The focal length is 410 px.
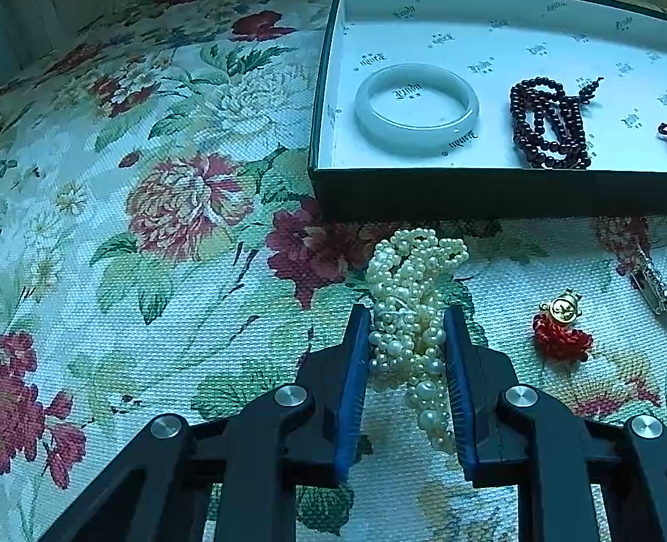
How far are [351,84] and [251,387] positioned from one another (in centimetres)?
18.1

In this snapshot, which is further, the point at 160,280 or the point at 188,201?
the point at 188,201

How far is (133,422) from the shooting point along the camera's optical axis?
147 millimetres

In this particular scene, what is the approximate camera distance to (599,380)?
13.6cm

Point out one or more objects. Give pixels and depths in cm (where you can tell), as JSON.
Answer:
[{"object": "box", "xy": [542, 197], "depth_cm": 16.3}, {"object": "bangle", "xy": [416, 109]}, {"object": "floral worktop", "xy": [108, 187], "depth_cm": 21.1}]

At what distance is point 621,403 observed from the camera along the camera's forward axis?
0.129 metres

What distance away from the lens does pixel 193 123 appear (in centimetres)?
23.1

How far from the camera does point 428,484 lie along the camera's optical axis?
12.8 centimetres

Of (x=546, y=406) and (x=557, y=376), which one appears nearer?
(x=546, y=406)

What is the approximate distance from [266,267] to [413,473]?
0.102 metres

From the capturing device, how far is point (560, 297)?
0.491ft

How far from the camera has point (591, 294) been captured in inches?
6.06

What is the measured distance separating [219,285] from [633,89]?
0.986 ft

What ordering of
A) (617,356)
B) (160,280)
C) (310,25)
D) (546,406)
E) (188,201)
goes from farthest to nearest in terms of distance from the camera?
(310,25)
(188,201)
(160,280)
(617,356)
(546,406)

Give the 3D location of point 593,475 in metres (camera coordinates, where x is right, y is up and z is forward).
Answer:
(0.047, -0.042, 0.060)

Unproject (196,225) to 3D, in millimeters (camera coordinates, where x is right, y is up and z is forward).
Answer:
(-67, 20, 192)

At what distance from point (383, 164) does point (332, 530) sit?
164mm

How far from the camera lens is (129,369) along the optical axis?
159 mm
